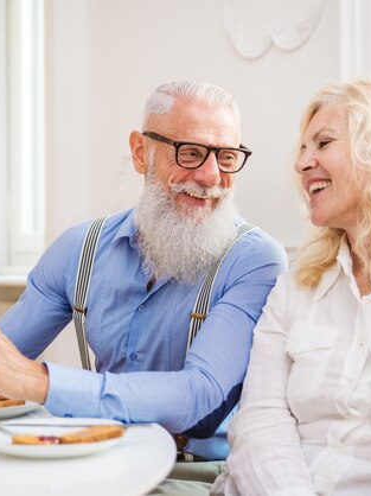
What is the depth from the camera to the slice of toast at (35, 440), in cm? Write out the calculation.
Opposite edges: (11, 439), (59, 439)
Physical span across the view ≈ 7.2 cm
Apparent span = 59 - 11 = 48 px
Focal length ≈ 790 px
Depth = focal length · physical span / apparent span = 790 · 7.2 / 48 = 118.5 cm
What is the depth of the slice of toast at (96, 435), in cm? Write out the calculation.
Opposite edges: (58, 439), (125, 429)
Physical span across the view ≈ 10.3 cm
Apparent span = √((125 - 58)² + (439 - 429)²) = 68 px
Depth = focal length · physical span / apparent span = 790 · 10.3 / 68 = 119.7 cm
